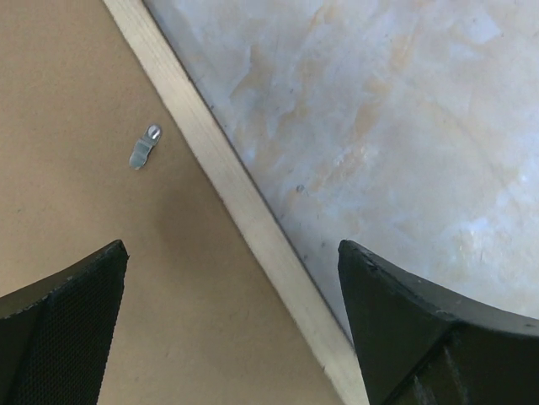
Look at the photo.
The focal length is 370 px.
### Do you need to move left to be aligned with the small shiny metal clip at [146, 143]? Reply YES or NO.
YES.

### How much more must the gripper move forward for its fingers to be level with the small shiny metal clip at [146, 143]? Use cm.
5.1

